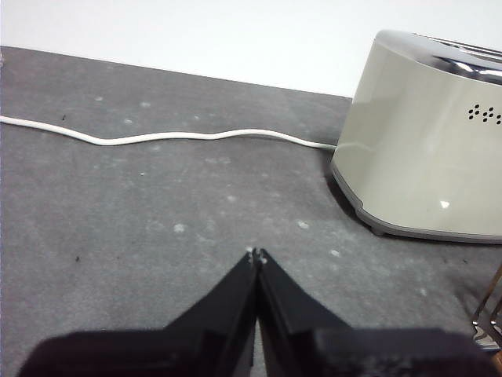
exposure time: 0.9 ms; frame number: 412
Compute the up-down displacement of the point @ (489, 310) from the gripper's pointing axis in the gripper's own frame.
Down 13.6 centimeters

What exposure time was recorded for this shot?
The recorded exposure time was 0.9 ms.

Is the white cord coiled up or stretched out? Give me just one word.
Stretched

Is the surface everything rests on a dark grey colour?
Yes, the surface is dark grey.

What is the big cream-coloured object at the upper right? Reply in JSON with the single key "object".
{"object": "toaster"}

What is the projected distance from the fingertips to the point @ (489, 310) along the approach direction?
13.9 centimeters

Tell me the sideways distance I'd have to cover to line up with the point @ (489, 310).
Right 20.3 centimeters

